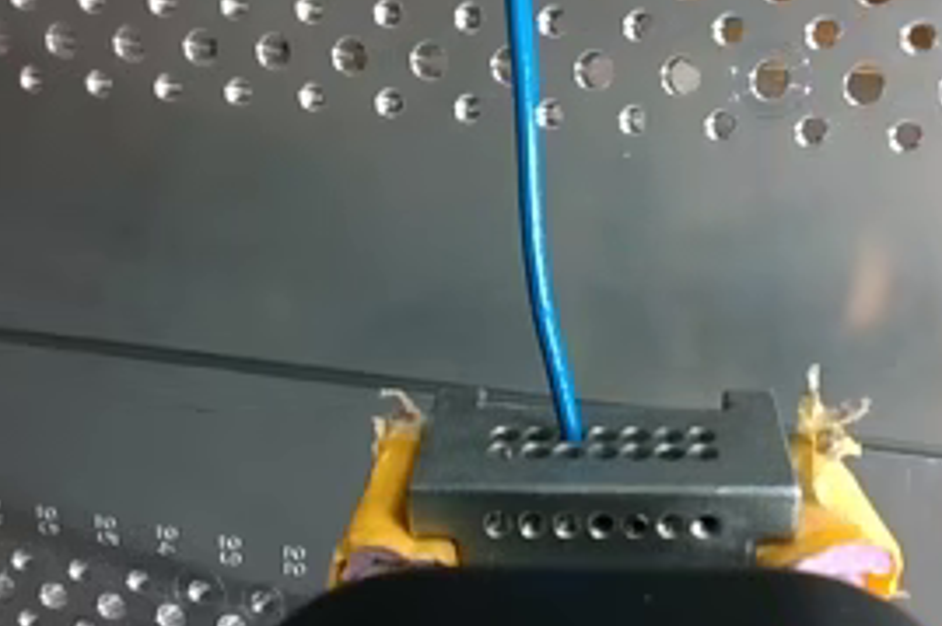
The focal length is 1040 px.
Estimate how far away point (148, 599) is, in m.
0.311
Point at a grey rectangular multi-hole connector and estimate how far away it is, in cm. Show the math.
Location: (670, 491)
Endpoints: (415, 476), (793, 480)
Size in pixels = sqrt((793 - 415)^2 + (480 - 476)^2) = 378 px
True size ≈ 4.2 cm
Distance = focal length * true size / size in pixels = 1040 * 4.2 / 378 = 11.6 cm
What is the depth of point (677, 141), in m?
0.239
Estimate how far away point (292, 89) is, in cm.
25.7
